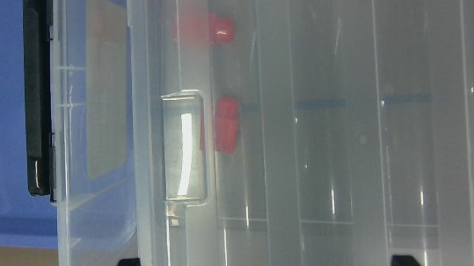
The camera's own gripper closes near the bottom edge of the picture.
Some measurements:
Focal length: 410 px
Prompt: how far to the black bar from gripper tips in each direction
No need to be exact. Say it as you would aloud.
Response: left one hundred sixty-three millimetres, up sixty-eight millimetres, forward one hundred fifty-seven millimetres

